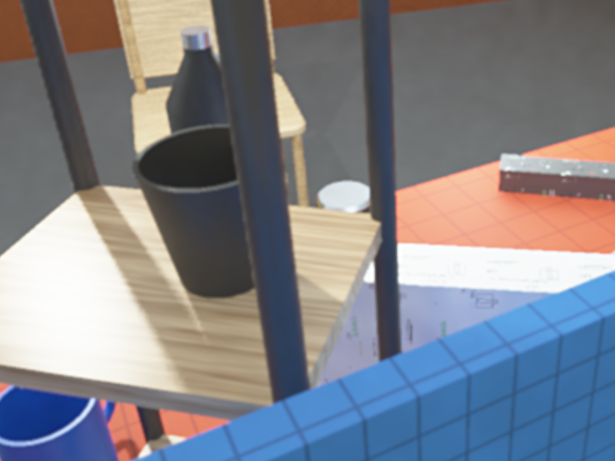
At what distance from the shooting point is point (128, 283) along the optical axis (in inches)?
18.81

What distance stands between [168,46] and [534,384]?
2109mm

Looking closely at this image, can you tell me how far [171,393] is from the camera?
15.71 inches

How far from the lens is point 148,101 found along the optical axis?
2230 millimetres

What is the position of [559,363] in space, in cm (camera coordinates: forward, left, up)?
(26.4, -9.1, -4.9)

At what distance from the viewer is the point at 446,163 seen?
8.889 feet

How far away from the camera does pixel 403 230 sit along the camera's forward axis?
99.7cm

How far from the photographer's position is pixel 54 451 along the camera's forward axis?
638mm

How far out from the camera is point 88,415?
2.135 ft

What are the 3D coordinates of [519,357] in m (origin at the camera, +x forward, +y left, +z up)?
(0.253, -0.073, -0.044)

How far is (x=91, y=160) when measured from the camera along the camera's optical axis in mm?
573

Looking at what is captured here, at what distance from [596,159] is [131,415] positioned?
756mm

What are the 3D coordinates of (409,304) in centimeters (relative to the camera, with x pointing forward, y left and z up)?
(60.5, -8.4, -6.0)

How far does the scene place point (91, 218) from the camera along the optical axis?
546mm
